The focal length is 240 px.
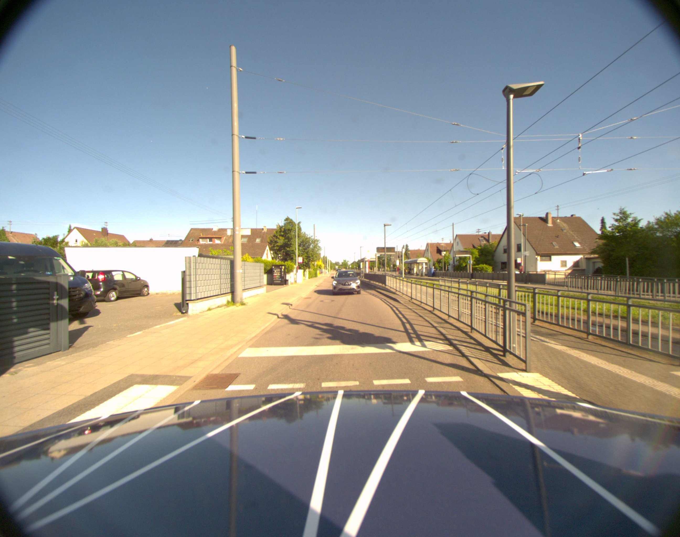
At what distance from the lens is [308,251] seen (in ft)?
118

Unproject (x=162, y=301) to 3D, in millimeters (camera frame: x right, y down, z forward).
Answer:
(-9059, 1527, 12094)

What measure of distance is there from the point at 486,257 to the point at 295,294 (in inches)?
1512

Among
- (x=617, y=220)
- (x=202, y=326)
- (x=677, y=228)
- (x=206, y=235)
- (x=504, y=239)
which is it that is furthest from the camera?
(x=206, y=235)

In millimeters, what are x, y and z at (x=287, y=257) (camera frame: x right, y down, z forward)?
(-8258, -2046, 36832)

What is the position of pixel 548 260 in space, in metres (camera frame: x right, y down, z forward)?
(30.40, -1.56, 35.09)

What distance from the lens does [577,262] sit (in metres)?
35.1

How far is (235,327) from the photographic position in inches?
276

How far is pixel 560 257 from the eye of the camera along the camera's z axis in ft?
115

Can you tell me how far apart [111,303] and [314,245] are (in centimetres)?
2726

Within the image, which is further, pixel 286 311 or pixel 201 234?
pixel 201 234

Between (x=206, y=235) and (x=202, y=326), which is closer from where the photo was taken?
(x=202, y=326)

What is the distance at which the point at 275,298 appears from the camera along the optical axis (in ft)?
44.1

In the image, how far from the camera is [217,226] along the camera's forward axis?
165 ft

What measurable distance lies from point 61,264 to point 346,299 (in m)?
11.2

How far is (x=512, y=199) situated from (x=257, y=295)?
12767 mm

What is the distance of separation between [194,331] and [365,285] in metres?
18.0

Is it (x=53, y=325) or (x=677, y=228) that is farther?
(x=677, y=228)

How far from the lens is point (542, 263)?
35.0 m

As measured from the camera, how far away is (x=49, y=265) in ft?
25.3

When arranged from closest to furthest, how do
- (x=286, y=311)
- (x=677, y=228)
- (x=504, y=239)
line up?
(x=286, y=311) → (x=677, y=228) → (x=504, y=239)

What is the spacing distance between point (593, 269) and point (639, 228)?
18.2 m

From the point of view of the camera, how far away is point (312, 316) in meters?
8.80
